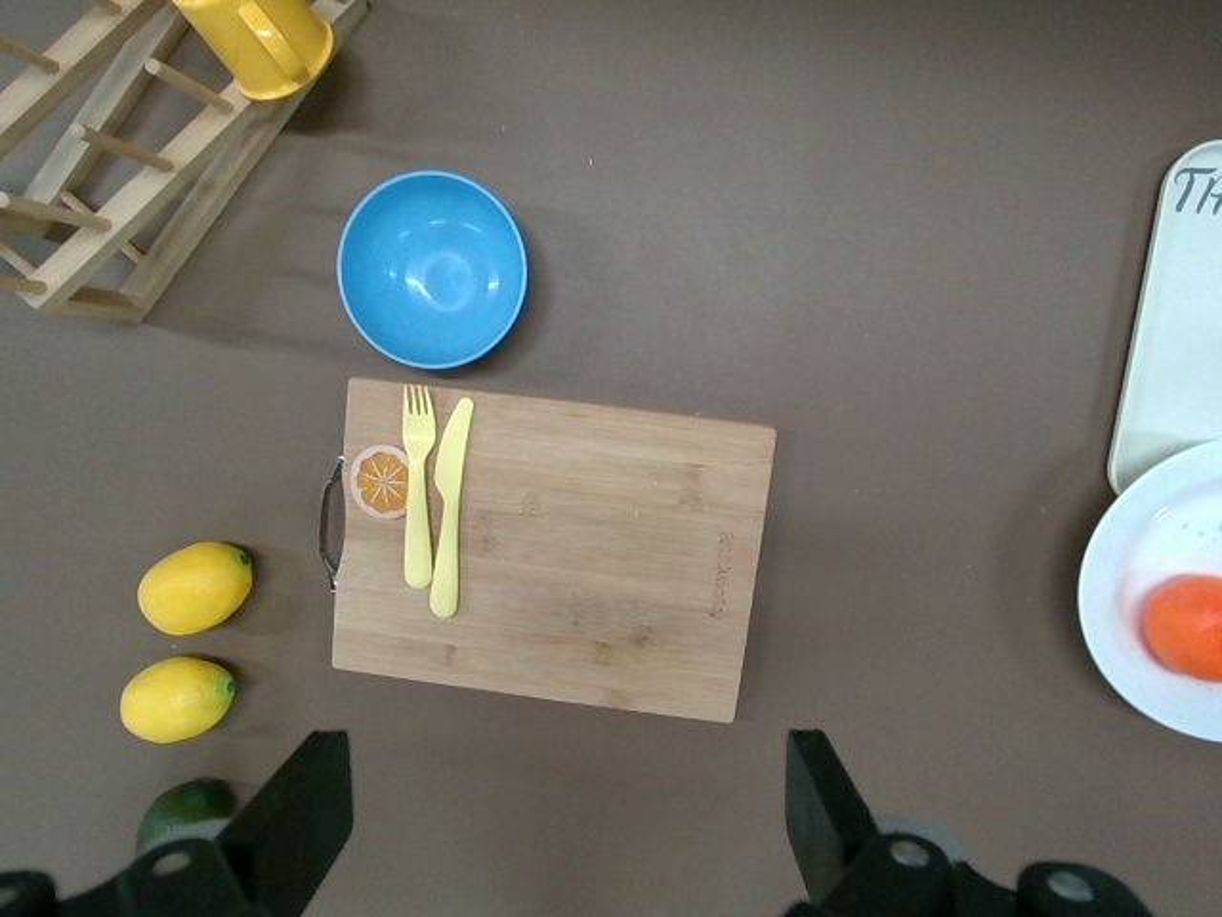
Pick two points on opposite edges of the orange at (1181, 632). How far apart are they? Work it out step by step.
Actual size ≈ 7.0 cm
Opposite edges: (1181, 577), (1181, 673)
Size in pixels = 673 - 577 = 96 px
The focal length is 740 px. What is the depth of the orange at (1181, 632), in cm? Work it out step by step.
Depth = focal length × actual size / size in pixels = 740 × 7.0 / 96 = 54.0 cm
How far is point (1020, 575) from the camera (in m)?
0.572
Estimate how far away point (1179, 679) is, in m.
0.569
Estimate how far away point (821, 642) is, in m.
0.586
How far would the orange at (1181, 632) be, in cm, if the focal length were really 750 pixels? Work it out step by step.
Depth = focal length × actual size / size in pixels = 750 × 7.0 / 96 = 54.7 cm
